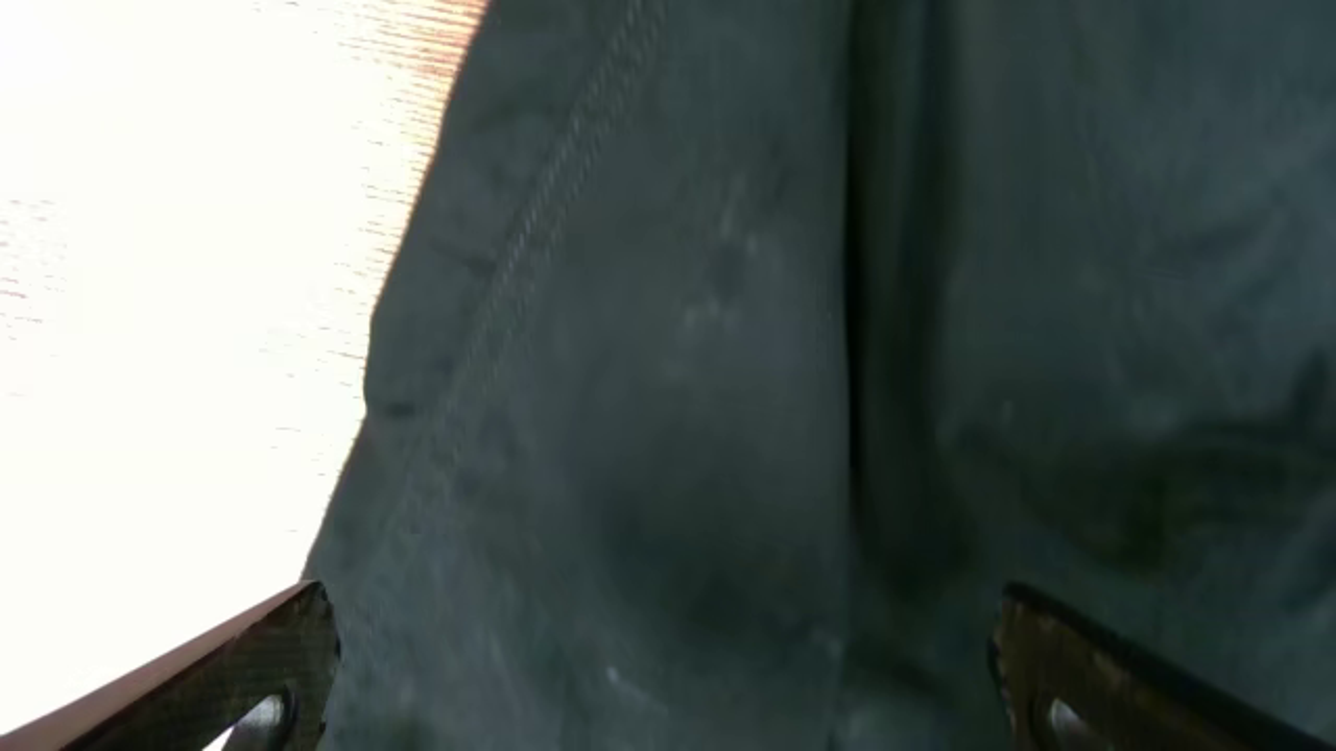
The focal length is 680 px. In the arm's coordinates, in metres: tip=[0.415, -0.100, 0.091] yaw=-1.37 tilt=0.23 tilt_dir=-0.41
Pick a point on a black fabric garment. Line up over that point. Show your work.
Black fabric garment: at (856, 322)
Spot straight below the gripper: (621, 407)
Offset right in the picture ≈ 0.065 m
Offset up in the picture ≈ 0.024 m
Picture right, in the arm's axes = (cos(yaw), sin(yaw)) = (cos(-1.37), sin(-1.37)) = (0.199, -0.980)
Picture up, in the arm's axes = (-sin(yaw), cos(yaw)) = (0.980, 0.199)
Move = offset right × picture right + offset up × picture up = 0.065 × (0.199, -0.980) + 0.024 × (0.980, 0.199) = (0.036, -0.059) m
Goal = tip + move = (0.415, -0.100) + (0.036, -0.059) = (0.451, -0.159) m
Distance to move = √(0.036² + (-0.059)²) = 0.069 m
Lined up to begin with (within 0.02 m)? 0.069 ≥ 0.02, so no
